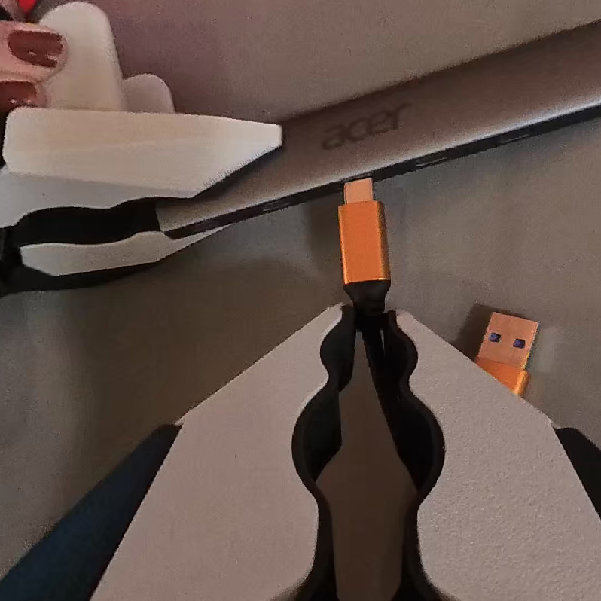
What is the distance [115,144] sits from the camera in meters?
0.156

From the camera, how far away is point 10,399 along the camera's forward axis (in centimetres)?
25.2

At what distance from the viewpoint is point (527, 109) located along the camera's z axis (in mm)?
142

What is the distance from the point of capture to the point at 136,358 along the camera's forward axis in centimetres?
21.7

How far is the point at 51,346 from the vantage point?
24.6 cm

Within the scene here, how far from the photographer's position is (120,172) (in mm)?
159

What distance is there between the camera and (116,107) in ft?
0.559

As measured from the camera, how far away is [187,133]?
157 millimetres
